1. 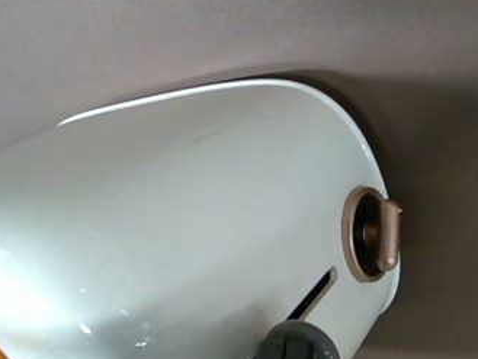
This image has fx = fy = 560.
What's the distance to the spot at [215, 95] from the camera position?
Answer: The spot at [215, 95] sits about 25.5 cm away.
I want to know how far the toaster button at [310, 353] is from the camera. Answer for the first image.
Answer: Depth: 14.1 cm.
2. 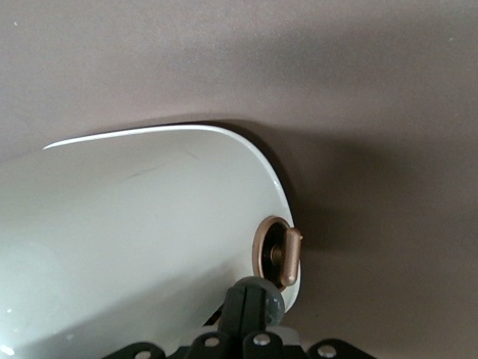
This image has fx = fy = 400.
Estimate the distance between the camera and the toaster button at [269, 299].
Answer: Looks like 14.4 cm.
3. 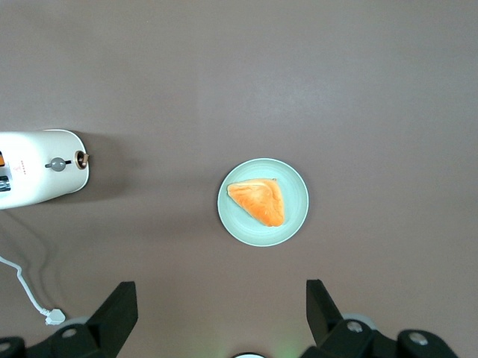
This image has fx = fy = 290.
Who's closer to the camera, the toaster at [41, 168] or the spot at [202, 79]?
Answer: Looks like the toaster at [41, 168].
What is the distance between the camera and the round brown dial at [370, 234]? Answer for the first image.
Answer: Maybe 22.7 cm.
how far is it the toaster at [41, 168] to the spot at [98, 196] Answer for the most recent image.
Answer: I'd say 17.6 cm.
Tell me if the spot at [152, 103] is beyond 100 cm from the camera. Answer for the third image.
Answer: Nope.
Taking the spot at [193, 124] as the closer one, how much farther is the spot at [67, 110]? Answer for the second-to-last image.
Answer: 6.2 cm farther.
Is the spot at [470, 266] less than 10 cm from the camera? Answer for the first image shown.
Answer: Nope.
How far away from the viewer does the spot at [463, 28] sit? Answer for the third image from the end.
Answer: Depth: 21.3 cm.
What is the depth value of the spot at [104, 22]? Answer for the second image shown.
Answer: Approximately 26.4 cm.
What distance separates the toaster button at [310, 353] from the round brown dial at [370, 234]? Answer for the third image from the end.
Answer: Close to 9.5 cm.
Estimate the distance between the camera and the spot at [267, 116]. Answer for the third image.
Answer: Somewhere near 62.4 cm.
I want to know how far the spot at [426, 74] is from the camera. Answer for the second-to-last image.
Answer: I'd say 17.5 cm.
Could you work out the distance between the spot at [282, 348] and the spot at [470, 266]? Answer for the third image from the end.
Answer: Straight line: 14.6 cm.
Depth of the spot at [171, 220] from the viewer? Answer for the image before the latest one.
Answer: I'd estimate 16.2 cm.
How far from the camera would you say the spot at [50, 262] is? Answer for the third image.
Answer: It's roughly 66.6 cm from the lens.
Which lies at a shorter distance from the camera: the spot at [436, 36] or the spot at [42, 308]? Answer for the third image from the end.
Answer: The spot at [42, 308] is closer.
